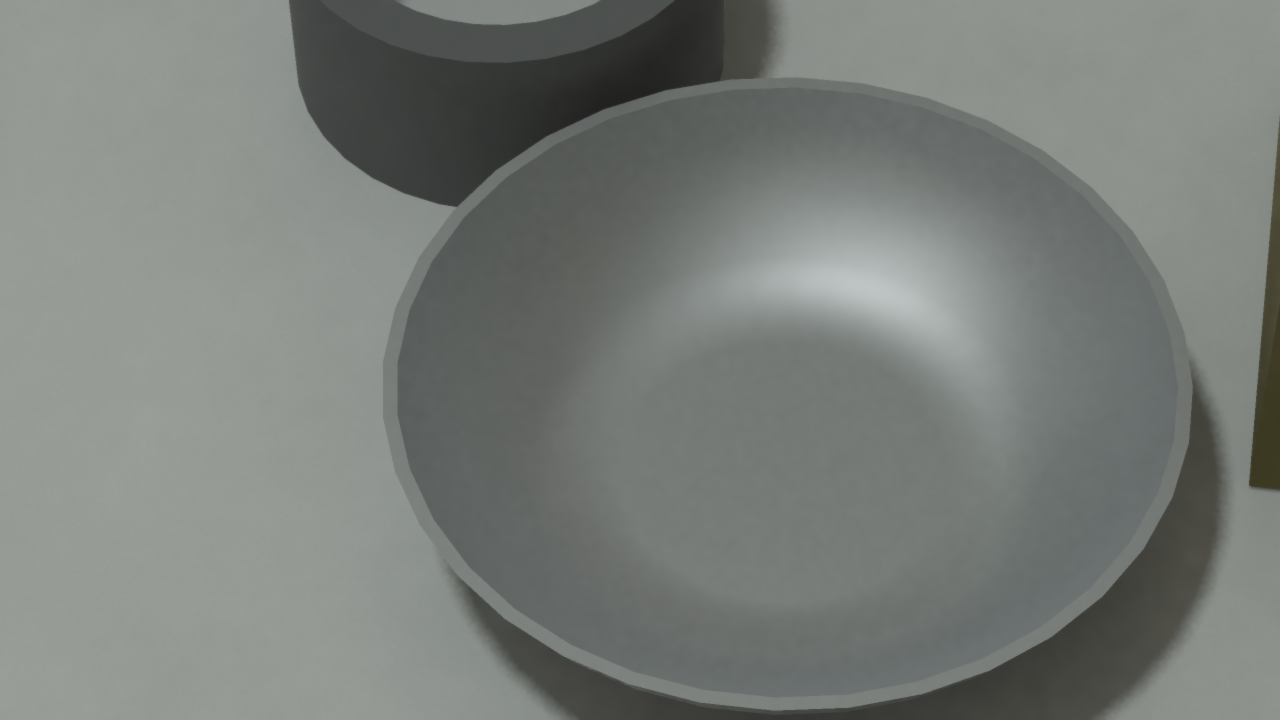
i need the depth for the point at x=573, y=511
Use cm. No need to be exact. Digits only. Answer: 85
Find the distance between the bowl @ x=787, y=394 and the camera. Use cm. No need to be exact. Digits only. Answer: 87
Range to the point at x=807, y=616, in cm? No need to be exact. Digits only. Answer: 83
